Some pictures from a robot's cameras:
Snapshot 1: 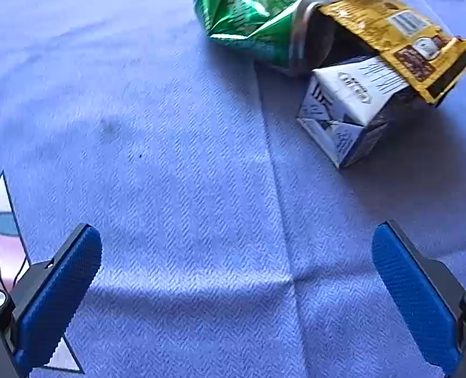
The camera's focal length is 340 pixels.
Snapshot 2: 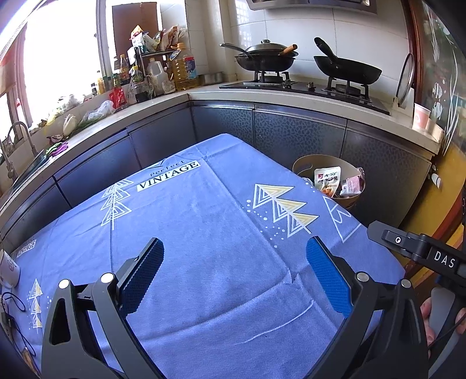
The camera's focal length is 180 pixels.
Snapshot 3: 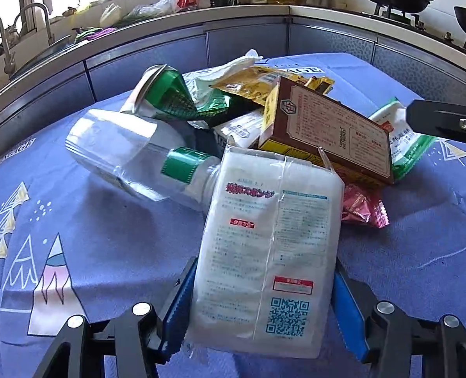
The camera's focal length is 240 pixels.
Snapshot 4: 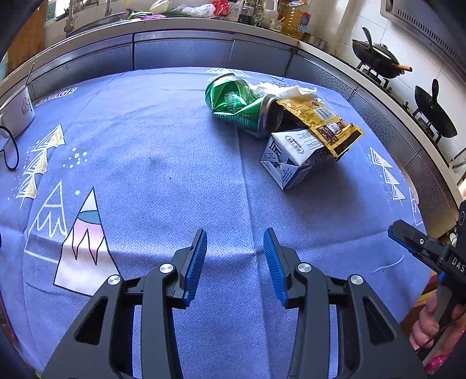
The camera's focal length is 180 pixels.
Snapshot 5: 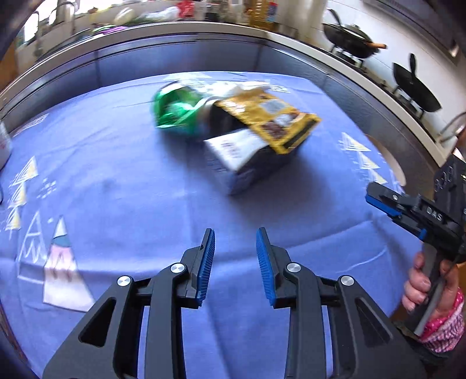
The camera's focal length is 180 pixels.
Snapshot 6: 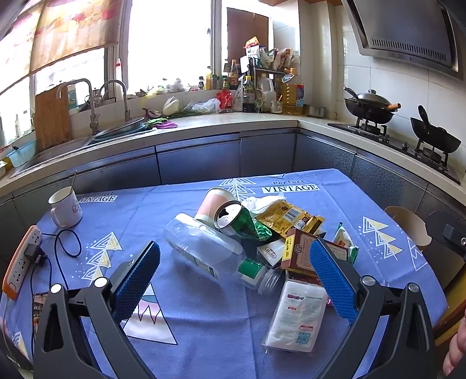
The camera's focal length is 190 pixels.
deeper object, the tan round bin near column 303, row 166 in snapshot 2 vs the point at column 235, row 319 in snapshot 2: the tan round bin near column 303, row 166 in snapshot 2
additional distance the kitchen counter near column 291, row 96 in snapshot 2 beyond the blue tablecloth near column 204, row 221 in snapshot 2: 232 mm
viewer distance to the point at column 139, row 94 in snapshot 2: 896 mm
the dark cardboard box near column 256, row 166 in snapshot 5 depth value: 161 mm
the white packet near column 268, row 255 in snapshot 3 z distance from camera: 98 mm
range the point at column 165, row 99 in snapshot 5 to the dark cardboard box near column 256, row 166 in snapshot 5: 144 mm
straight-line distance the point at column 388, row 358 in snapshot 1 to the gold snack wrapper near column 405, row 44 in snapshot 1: 189 mm
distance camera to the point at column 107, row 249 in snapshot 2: 267 mm
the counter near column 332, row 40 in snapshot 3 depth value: 685 mm
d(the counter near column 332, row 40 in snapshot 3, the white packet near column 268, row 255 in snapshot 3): 876 mm
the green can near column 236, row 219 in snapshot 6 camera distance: 271 mm
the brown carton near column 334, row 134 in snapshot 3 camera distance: 167 mm
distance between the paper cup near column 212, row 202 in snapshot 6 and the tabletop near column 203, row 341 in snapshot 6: 247 mm
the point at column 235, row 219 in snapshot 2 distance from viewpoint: 306 mm
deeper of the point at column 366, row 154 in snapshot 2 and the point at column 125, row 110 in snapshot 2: the point at column 125, row 110 in snapshot 2
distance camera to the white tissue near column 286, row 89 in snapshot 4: 195 mm
